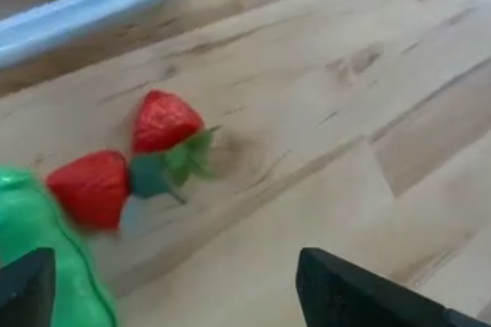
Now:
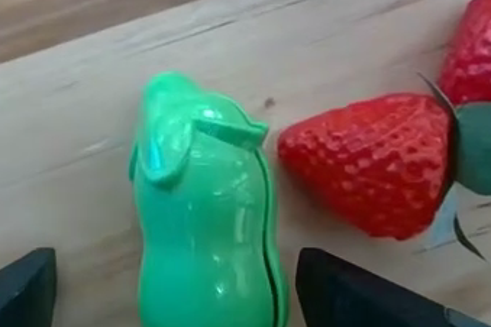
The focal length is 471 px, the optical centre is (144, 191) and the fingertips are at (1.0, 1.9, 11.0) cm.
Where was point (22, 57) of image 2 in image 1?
out of view
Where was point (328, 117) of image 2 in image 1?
[67, 167]
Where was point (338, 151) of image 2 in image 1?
[72, 184]
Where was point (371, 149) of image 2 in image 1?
[86, 181]
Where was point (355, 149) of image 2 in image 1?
[79, 182]
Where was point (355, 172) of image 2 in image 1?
[80, 194]
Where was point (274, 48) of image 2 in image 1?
[39, 127]
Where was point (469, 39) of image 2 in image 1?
[138, 119]
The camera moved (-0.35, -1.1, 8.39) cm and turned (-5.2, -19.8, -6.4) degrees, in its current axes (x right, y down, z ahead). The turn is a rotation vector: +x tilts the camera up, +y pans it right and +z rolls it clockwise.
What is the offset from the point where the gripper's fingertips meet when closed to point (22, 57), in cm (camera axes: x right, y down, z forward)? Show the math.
Same point in image 1: out of view, so can't triangulate
Depth by eye ≈ 11.5 cm
Right of the camera = (x − centre x) × depth / focal length = (22 − 144) × 11.5 / 471 = -3.0 cm
Down from the camera = (y − centre y) × depth / focal length = (57 − 191) × 11.5 / 471 = -3.3 cm
Offset = (right, down, depth) − fingertips = (-3.0, -3.3, 11.5) − (1.0, 1.9, 11.0) = (-4.0, -5.2, 0.5) cm
Between the fingers? no
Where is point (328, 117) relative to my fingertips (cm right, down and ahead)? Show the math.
Same point in image 1: (67, 167)
Lens distortion: small
With the camera's turn undone = (67, 167) rotated by (5.2, 19.8, 6.4) degrees = (237, 124)
Shift in x = 237 − 328 = -91 px
Pixels from centre = 237 − 144 = 93 px
Depth = (focal length × move right − pixels from centre × move ahead) / shift = (471 × (-0.35) − 93 × 8.39) / (-91) = (-164.85 − 780.27) / (-91) = -945.12 / (-91) = 10.4 cm
Right of the camera = (x − centre x) × depth / focal length = (328 − 144) × 10.4 / 471 = 4.1 cm
Down from the camera = (y − centre y) × depth / focal length = (117 − 191) × 10.4 / 471 = -1.6 cm
Offset = (right, down, depth) − fingertips = (4.1, -1.6, 10.4) − (1.0, 1.9, 11.0) = (3.1, -3.5, -0.6) cm
Between the fingers? no
